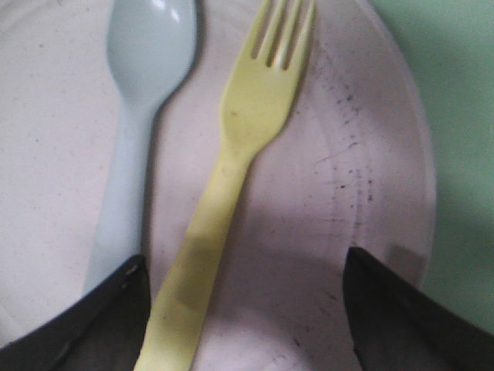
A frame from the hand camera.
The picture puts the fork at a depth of 14 cm.
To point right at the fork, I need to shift 0 cm to the right and 5 cm up.
